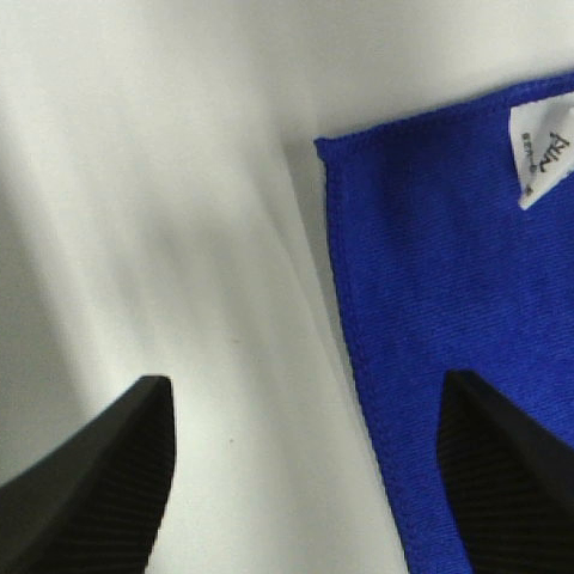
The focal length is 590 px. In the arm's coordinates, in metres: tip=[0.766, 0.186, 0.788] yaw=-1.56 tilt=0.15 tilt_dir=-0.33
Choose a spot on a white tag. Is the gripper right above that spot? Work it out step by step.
White tag: pixel (559, 132)
Going straight down, the gripper lands at: (291, 322)
Gap right in the image ≈ 0.071 m
Gap up in the image ≈ 0.057 m
Image right, in the arm's axes = (cos(yaw), sin(yaw)) = (cos(-1.56), sin(-1.56)) = (0.011, -1.000)
Image up, in the arm's axes = (-sin(yaw), cos(yaw)) = (1.000, 0.011)
Move = gap right × image right + gap up × image up = 0.071 × (0.011, -1.000) + 0.057 × (1.000, 0.011) = (0.058, -0.070) m
Target = tip + move = (0.766, 0.186) + (0.058, -0.070) = (0.824, 0.116) m
Length of the move = √(0.058² + (-0.070)²) = 0.091 m
Lined up (within 0.02 m)? 0.091 ≥ 0.02, so no
